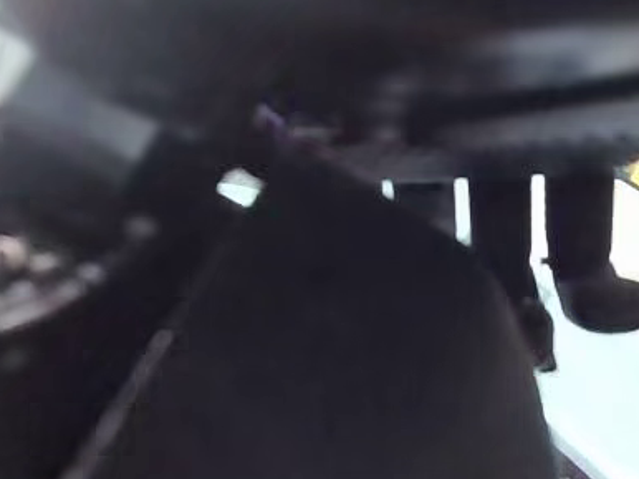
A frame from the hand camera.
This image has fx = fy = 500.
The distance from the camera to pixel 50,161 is 5.4 cm.
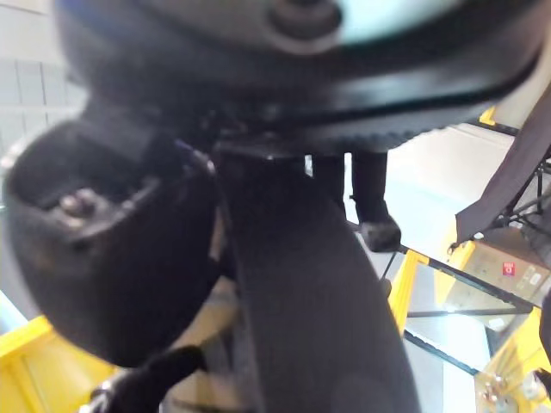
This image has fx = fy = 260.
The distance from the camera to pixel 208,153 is 6.4 cm.
